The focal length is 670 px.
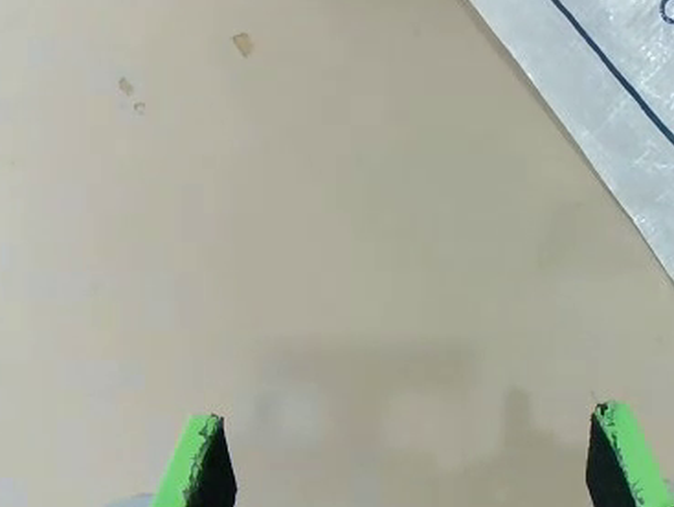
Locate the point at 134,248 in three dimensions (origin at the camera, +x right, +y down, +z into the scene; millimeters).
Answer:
(-87, -1, 277)

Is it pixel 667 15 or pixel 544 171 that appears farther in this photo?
pixel 544 171

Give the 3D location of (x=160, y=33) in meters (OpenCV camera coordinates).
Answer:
(-0.082, -0.099, 0.286)

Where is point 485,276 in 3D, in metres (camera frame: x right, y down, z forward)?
(0.055, 0.009, 0.242)

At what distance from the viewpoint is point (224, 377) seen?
0.262 meters

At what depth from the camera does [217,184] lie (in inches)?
10.67

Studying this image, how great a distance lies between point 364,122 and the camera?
0.851ft

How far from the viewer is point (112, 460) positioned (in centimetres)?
26.9

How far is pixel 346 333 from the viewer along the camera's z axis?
252mm

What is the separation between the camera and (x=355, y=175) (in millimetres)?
258

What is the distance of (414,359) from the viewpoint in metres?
0.245

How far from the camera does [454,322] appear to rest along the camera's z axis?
0.799 ft

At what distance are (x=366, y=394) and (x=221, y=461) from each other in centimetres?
12.2

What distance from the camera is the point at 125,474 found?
267 millimetres

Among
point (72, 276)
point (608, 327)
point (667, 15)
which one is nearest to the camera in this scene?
point (667, 15)

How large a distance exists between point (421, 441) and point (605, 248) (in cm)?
10.0

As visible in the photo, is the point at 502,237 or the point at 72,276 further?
the point at 72,276

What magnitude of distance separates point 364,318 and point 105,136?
5.63 inches

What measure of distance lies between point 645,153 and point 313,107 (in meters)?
0.131

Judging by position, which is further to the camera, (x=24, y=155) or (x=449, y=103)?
(x=24, y=155)

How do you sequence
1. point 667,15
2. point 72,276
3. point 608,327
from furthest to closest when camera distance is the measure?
point 72,276, point 608,327, point 667,15

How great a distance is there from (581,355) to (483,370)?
0.120 ft

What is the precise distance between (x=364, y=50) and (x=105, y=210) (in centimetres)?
13.1
